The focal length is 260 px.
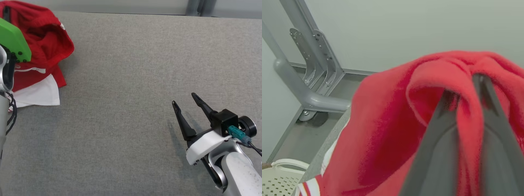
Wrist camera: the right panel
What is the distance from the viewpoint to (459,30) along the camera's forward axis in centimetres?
64.5

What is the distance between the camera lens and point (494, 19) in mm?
582

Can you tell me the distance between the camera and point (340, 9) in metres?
0.75

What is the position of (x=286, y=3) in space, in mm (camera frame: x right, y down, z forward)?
(-292, -266, 785)

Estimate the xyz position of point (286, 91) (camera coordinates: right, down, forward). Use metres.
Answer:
(-0.287, -0.022, 0.818)

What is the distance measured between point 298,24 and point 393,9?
319mm

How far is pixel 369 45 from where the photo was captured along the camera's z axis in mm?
819

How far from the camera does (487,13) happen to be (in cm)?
57.6

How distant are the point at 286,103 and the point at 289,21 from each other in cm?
24.0

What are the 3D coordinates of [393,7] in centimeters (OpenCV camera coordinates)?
(-0.2, -23.5, 67.5)

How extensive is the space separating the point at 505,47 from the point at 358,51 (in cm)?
45.8

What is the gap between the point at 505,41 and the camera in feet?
2.02

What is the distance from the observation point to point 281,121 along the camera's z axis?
2.686 feet

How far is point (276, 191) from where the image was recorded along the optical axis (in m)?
0.67

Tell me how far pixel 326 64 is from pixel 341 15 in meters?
0.23

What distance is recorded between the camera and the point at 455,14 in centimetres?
61.4
